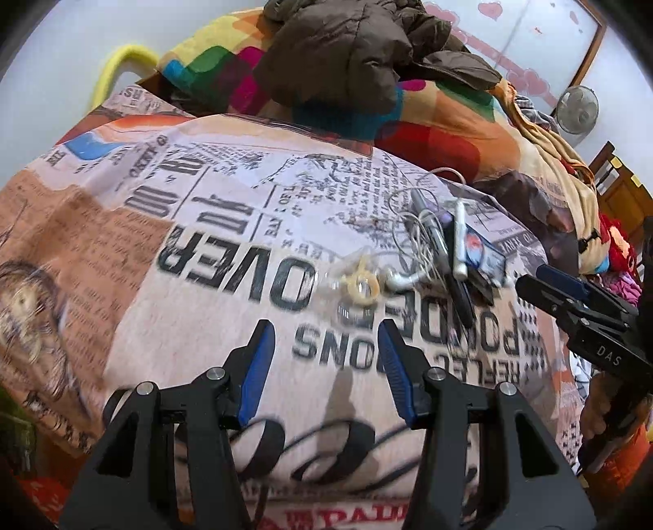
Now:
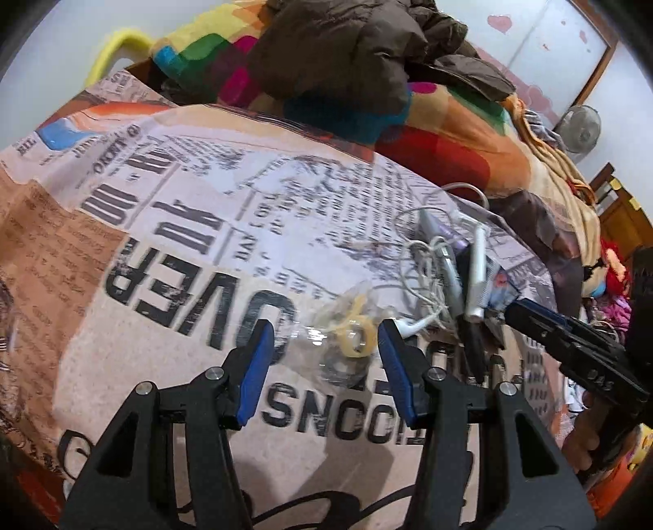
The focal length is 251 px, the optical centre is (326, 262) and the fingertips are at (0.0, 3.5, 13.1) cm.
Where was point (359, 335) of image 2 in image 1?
[365, 288]
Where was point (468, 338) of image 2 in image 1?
[457, 294]
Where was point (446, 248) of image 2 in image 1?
[434, 220]
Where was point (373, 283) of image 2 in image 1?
[375, 251]
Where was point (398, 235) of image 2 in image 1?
[394, 213]
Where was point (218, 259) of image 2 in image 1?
[252, 237]
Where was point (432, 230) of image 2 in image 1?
[421, 205]
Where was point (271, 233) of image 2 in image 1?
[292, 216]
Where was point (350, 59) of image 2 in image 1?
[345, 70]
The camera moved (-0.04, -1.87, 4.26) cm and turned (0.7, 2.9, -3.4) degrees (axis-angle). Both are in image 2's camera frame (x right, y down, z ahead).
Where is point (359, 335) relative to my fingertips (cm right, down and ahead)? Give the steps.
Same point in image 1: (365, 288)
Lens distortion: small
Corrected for the turn = (365, 288) rotated by (-0.7, -2.9, 3.4) degrees = (350, 293)
Parallax in y = 293 - 335 = -42 px
Pixels from centre = 293 - 262 = 31 px
Depth = (focal length * move down - pixels from centre * move ahead) / parallax = (251 * (-1.87) - 31 * 4.26) / (-42) = (-469.37 - 132.06) / (-42) = -601.43 / (-42) = 14.3 cm
Right of the camera = (x - centre x) * depth / focal length = (359 - 326) * 14.3 / 251 = 1.9 cm
Down from the camera = (y - centre y) * depth / focal length = (335 - 262) * 14.3 / 251 = 4.2 cm
From the fingertips = (right, down, depth) - fingertips = (1.9, 4.2, 14.3) - (0.0, 3.5, 13.1) = (1.9, 0.7, 1.2) cm
Between the fingers? maybe
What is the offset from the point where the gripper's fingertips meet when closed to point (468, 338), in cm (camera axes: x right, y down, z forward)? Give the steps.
Same point in image 1: (457, 294)
Lens distortion: too large to triangulate
Depth ≈ 13.4 cm
Right of the camera ≈ 8.9 cm
Down from the camera ≈ 4.8 cm
From the fingertips = (right, down, depth) - fingertips = (8.9, 4.8, 13.4) - (0.0, 3.5, 13.1) = (8.9, 1.3, 0.3) cm
Between the fingers? no
